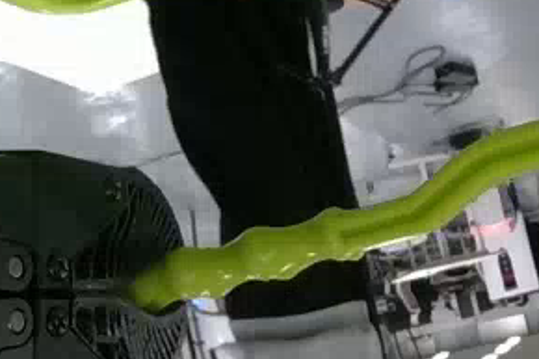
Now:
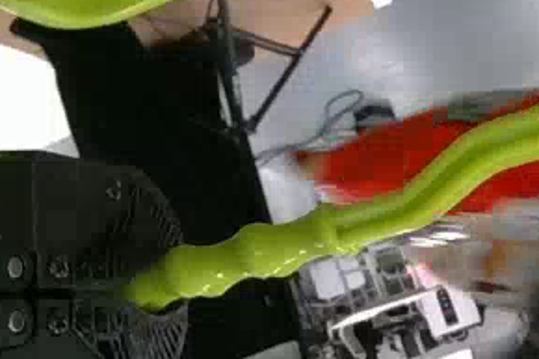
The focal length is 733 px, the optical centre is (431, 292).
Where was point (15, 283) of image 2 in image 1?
on the gripper
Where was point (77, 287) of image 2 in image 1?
on the gripper
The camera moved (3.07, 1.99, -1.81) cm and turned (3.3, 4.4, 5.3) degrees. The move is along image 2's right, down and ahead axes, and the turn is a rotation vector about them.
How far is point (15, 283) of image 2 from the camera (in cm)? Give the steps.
Same point in image 1: it moves with the camera, so can't triangulate
Depth by eye ≈ 15.0 cm
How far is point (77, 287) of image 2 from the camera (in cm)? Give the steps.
Same point in image 1: it moves with the camera, so can't triangulate
Depth by eye ≈ 16.5 cm
